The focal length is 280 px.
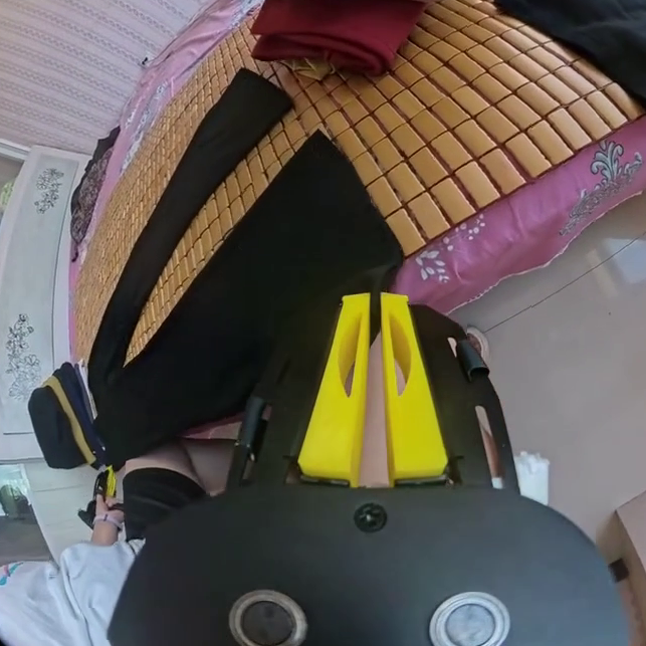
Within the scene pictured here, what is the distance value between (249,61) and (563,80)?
0.628m

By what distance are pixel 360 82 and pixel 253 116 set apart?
0.677 feet

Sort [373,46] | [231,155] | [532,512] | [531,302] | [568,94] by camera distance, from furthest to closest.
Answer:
[531,302] > [231,155] > [373,46] > [568,94] > [532,512]

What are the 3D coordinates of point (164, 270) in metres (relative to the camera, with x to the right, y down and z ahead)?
(-0.335, -0.101, 0.544)

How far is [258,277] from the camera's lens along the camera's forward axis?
358 millimetres

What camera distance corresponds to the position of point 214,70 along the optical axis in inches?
22.08

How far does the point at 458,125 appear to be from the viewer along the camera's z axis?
0.216m

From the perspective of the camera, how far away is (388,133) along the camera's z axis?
26.4 centimetres

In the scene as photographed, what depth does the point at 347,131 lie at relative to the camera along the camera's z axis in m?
0.295

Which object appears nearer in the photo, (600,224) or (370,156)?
(370,156)

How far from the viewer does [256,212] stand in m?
0.365

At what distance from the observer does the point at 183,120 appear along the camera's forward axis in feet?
1.998

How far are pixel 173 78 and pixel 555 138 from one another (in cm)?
132.1

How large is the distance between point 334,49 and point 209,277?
36.2 centimetres

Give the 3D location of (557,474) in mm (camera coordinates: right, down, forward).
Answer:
(633, 457, 553)

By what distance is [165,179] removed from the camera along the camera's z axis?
61.4 cm

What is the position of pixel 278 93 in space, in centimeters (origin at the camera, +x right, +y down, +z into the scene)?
(-8.9, -36.8, 36.9)

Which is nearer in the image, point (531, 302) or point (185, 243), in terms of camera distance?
point (185, 243)

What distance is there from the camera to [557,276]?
580 mm

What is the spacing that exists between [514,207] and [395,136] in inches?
5.94

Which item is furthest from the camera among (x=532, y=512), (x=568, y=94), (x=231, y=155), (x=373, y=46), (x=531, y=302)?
(x=531, y=302)

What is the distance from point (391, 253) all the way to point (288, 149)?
23.2 centimetres

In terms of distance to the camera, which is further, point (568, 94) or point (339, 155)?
point (339, 155)
